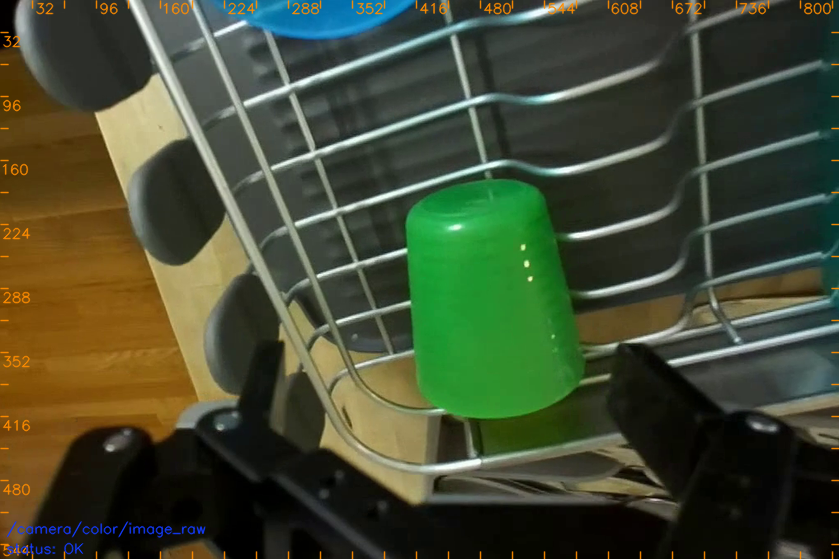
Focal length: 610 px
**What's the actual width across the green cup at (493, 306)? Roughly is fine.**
Approx. 3 inches

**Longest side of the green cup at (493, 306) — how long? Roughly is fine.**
Approx. 4 inches

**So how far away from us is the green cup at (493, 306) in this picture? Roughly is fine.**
Approx. 10 inches

